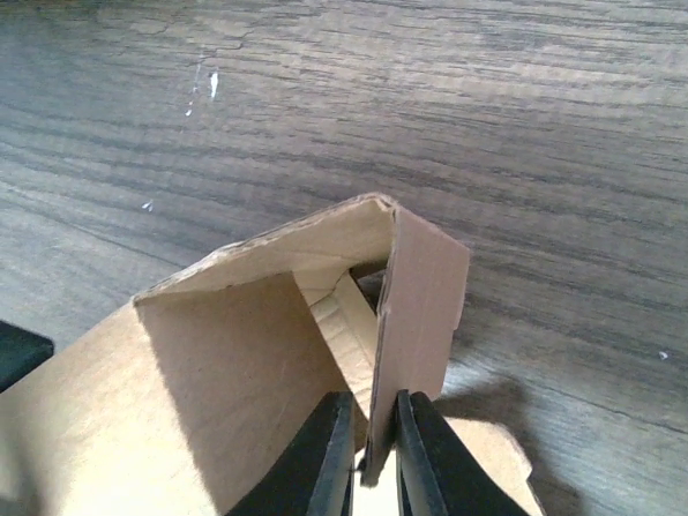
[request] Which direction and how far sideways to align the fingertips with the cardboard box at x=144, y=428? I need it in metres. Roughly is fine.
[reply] 0.04 metres left to line up with the cardboard box at x=144, y=428.
